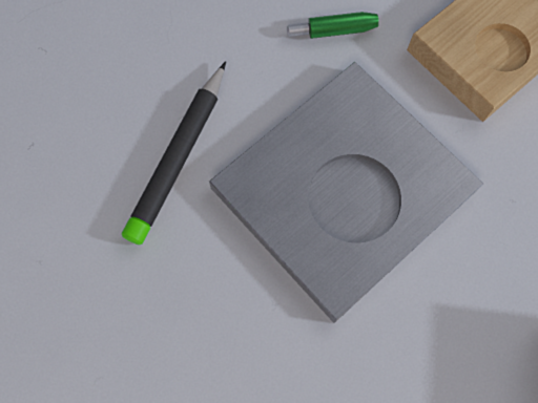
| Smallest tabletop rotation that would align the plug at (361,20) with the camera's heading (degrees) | 83 |
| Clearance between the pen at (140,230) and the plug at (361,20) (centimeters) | 3.2 |
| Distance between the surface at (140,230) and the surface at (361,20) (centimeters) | 14.1 |
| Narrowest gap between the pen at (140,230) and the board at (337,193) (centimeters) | 1.5 |
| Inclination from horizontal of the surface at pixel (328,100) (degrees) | 0 |
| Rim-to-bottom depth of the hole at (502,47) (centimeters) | 0.5 |
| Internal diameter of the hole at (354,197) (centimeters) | 4.0 |
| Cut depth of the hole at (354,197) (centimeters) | 0.4 |
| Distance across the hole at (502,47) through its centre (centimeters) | 2.5 |
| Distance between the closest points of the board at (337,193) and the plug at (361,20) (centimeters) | 1.8 |
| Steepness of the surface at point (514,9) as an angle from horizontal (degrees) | 0 |
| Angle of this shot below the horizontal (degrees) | 73 |
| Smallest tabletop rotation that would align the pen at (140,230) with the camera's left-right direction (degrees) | 66 |
